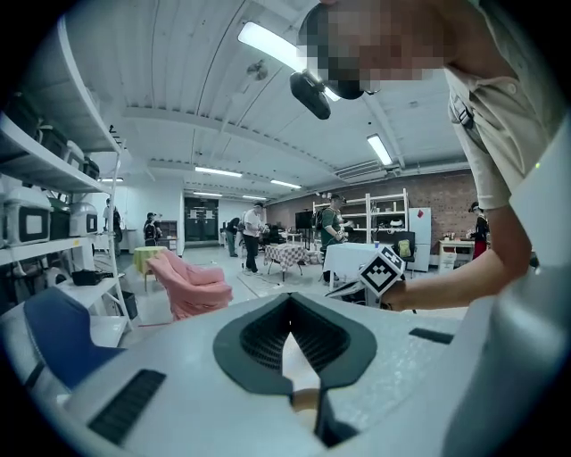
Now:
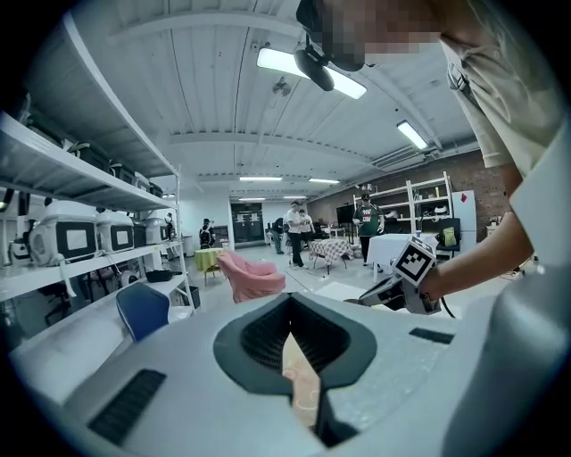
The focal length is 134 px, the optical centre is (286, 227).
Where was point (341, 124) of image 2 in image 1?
[312, 127]
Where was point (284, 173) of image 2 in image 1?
[245, 170]
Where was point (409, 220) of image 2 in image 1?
[364, 231]
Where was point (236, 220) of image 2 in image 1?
[189, 216]
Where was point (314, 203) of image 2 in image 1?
[273, 206]
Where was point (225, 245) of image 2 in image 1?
[172, 243]
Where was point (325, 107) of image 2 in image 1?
[299, 105]
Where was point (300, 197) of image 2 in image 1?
[260, 198]
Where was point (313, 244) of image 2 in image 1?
[269, 248]
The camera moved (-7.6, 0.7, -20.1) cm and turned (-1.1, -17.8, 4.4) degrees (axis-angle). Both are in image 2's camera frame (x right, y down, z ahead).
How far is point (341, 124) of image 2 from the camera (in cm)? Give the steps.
In image 1: (312, 127)
Lens distortion: too large to triangulate
Depth by eye ~ 208.7 cm
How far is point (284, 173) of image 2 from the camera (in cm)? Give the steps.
In image 1: (245, 170)
Lens distortion: small
Without the rotation = (245, 170) rotated by (1.1, 17.8, -4.4) degrees = (284, 171)
Shift in y = 171 - 173 = -2 px, too small to triangulate
Depth by eye ~ 449.6 cm
